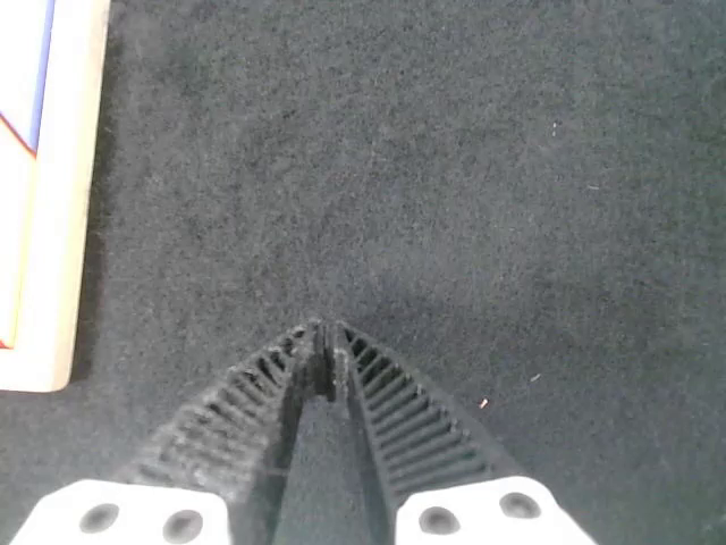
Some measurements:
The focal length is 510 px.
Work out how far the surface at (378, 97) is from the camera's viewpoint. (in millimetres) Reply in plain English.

It's roughly 142 mm from the lens.

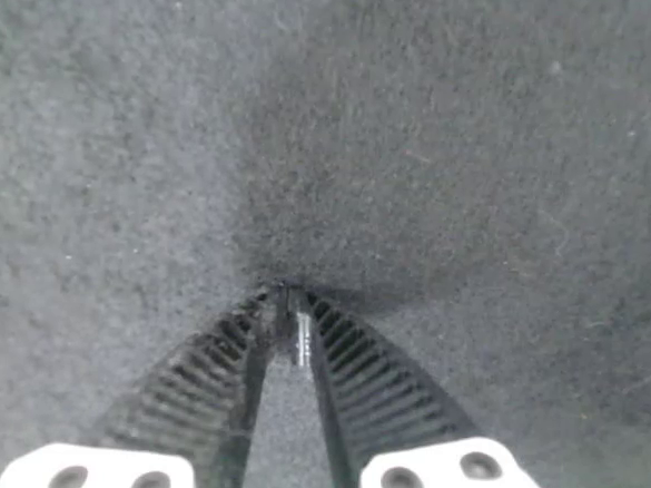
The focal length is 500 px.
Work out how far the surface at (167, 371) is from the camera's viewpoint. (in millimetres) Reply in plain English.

It's roughly 94 mm from the lens.

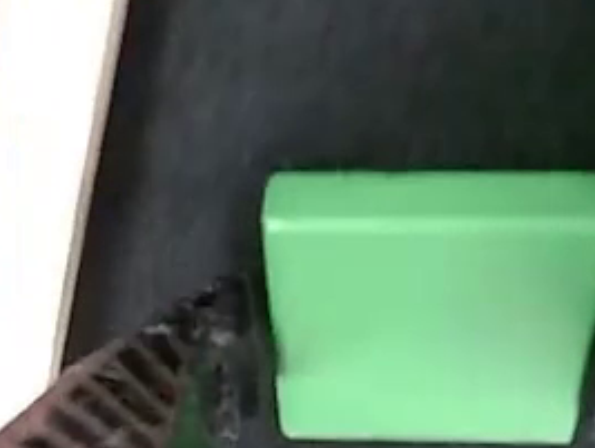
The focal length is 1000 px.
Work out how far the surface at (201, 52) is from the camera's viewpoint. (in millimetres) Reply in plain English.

It's roughly 102 mm from the lens.

